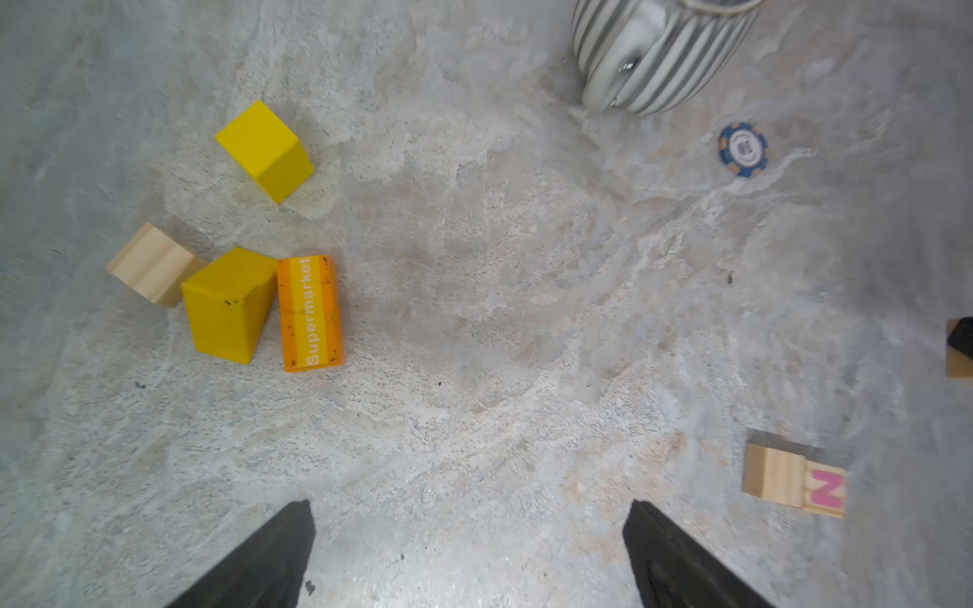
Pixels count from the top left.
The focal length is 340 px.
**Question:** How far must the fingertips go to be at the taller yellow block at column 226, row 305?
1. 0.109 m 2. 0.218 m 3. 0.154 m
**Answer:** 3

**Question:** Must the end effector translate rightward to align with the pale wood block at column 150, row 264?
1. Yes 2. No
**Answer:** 2

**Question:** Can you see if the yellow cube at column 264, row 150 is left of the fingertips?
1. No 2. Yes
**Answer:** 2

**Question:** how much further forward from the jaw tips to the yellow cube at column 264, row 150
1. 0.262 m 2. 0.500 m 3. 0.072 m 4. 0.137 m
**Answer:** 4

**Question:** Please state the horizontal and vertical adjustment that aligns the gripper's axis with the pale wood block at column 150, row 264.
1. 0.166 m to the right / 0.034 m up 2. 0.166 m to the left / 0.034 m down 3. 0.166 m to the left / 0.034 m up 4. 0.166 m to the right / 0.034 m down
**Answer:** 3

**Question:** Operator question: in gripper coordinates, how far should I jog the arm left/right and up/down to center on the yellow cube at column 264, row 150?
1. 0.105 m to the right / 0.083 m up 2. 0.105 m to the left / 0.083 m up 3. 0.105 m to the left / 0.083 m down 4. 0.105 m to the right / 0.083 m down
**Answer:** 2

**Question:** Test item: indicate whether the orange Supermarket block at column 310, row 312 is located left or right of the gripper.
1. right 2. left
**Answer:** 2

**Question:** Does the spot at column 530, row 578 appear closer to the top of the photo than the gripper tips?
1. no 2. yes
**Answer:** 1

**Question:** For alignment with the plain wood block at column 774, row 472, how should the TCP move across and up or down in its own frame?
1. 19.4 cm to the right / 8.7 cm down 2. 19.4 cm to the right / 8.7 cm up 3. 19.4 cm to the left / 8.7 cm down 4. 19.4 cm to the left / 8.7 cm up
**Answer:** 1

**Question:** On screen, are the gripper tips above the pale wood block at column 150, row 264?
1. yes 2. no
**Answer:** 2

